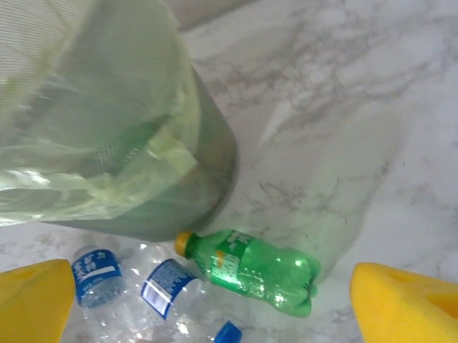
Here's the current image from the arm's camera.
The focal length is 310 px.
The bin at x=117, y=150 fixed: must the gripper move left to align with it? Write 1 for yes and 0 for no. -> 1
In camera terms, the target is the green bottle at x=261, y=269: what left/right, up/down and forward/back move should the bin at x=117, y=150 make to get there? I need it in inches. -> 4.4 inches right; 4.5 inches down; 3.6 inches forward
